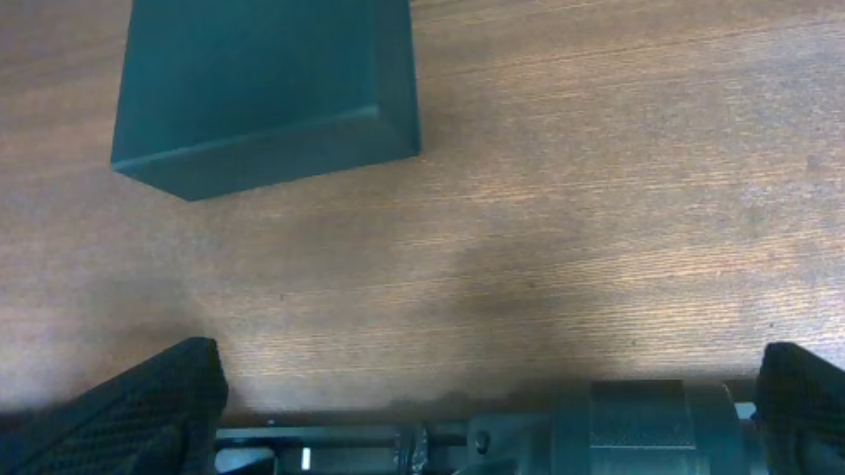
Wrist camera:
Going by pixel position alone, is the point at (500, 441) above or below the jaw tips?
Below.

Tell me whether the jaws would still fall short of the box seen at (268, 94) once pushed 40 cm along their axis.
No.

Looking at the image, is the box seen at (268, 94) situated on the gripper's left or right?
Left.

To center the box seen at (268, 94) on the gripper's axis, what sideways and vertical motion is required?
15.1 cm to the left, 3.9 cm down.

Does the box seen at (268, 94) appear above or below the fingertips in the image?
Above.

